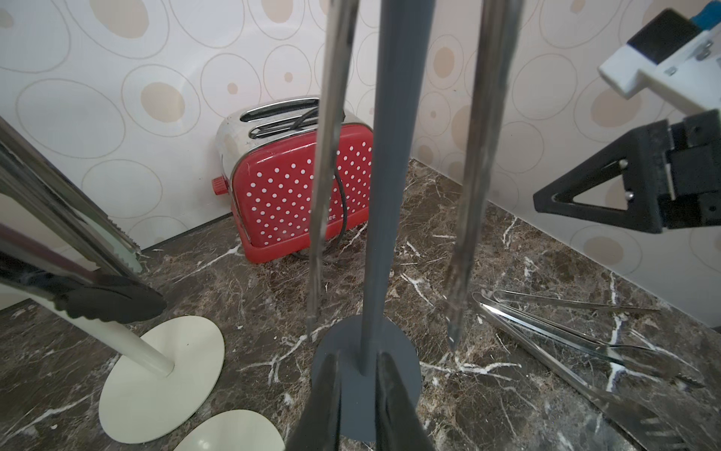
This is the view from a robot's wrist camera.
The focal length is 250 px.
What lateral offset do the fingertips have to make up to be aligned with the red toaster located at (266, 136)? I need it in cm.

12.8 to the left

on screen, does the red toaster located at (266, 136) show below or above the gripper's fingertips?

above

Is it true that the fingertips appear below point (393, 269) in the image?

yes

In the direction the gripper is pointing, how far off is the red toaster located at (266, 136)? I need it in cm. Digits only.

30.8

